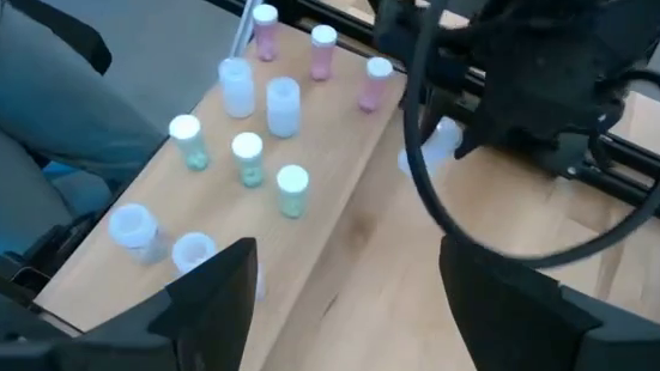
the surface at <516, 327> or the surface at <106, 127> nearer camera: the surface at <516, 327>
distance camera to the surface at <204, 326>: 0.066 meters
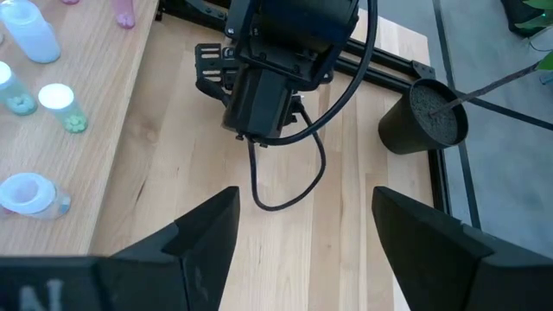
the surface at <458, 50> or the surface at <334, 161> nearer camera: the surface at <334, 161>
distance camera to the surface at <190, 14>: 0.445 meters
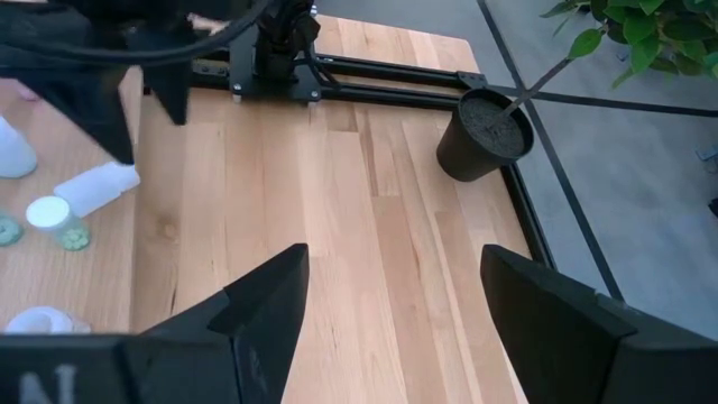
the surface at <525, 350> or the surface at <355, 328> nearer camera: the surface at <525, 350>
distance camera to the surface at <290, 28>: 0.436 meters
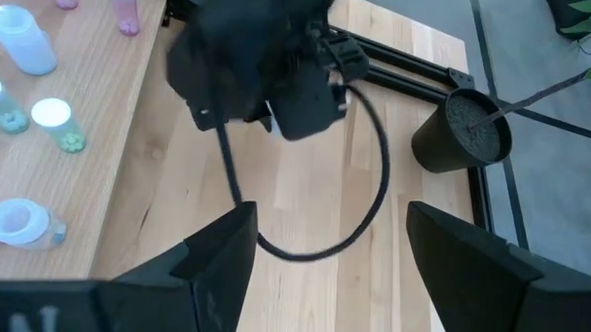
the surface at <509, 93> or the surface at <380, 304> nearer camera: the surface at <380, 304>
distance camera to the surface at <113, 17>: 0.382 meters
